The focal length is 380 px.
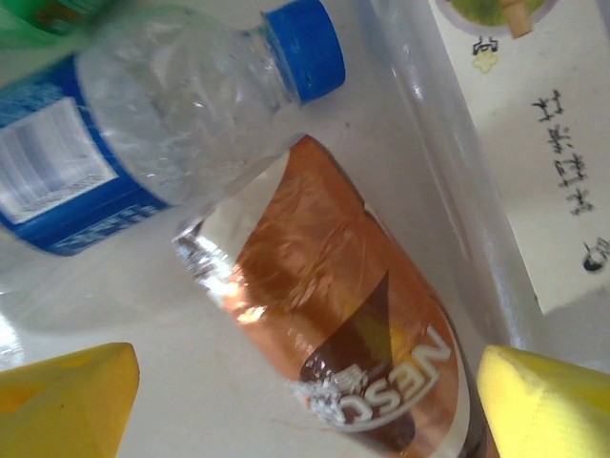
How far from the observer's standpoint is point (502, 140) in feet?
0.29

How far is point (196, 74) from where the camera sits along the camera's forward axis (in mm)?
108

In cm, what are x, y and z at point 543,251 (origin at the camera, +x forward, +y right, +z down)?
(9.0, 5.9, 0.5)

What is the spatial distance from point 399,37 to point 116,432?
0.15 m

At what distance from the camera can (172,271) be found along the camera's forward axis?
0.527ft

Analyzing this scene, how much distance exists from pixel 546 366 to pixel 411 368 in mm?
32

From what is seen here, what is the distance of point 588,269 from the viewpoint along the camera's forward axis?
9.0 centimetres

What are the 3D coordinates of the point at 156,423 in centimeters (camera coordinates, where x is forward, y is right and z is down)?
(17.1, -6.7, 8.9)

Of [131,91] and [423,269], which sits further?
[423,269]

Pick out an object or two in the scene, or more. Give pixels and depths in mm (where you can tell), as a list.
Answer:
- blue-capped bottle (172, 124): 107 mm
- clear bottle (181, 95)
- brown bottle (334, 324): 95 mm
- table (114, 296): 164 mm

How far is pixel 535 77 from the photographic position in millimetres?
85

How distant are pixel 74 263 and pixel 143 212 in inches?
2.73

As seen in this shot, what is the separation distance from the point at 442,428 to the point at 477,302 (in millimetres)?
59

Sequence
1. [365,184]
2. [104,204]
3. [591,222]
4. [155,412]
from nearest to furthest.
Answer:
[591,222], [104,204], [365,184], [155,412]

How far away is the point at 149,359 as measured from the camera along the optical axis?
167mm

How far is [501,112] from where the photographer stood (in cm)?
8.7

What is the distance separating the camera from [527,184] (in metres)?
0.09

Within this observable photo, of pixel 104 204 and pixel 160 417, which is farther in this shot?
pixel 160 417
